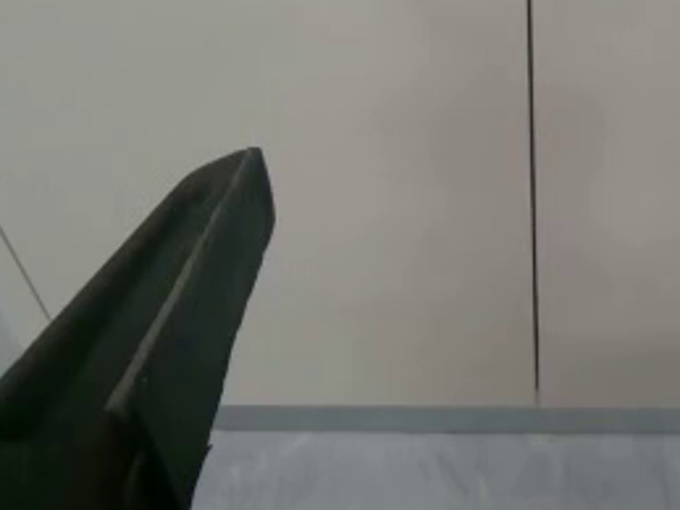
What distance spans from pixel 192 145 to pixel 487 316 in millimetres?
254

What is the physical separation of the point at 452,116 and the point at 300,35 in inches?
4.22

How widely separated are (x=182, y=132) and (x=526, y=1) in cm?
24.6

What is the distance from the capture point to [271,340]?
0.721m

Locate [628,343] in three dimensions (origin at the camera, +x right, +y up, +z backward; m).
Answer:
(0.233, -0.073, -0.665)

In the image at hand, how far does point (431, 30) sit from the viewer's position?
50.6cm

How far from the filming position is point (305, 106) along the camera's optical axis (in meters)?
0.560

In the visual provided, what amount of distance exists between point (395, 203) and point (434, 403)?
226 mm

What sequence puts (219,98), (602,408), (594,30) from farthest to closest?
(602,408)
(219,98)
(594,30)

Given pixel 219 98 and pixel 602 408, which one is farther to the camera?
pixel 602 408

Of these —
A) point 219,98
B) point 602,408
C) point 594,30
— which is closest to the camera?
point 594,30

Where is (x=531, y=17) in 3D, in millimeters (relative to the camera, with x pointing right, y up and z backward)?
(112, 142, -489)

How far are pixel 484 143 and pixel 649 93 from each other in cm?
11.3

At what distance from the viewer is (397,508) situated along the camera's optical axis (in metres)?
0.805

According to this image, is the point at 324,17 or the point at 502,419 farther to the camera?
the point at 502,419

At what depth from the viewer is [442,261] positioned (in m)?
0.635

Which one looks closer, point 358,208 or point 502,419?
point 358,208

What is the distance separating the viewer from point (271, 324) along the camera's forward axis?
2.325 feet

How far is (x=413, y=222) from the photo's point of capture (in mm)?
613

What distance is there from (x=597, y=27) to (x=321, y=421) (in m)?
0.517

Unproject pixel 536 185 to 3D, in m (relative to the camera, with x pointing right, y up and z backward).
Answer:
(0.134, 0.048, -0.571)

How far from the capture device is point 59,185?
0.641m

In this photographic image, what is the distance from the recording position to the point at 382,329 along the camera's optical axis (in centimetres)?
69.4
